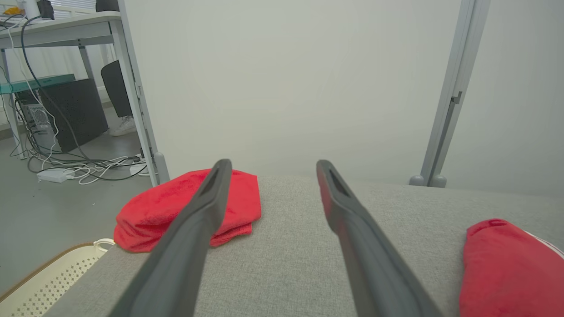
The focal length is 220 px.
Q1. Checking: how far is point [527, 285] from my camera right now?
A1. about 18.1 cm

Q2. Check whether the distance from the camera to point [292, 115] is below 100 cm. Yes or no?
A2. yes

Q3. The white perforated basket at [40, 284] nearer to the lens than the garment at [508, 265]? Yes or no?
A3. no

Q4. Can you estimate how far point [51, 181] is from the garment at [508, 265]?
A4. about 180.7 cm

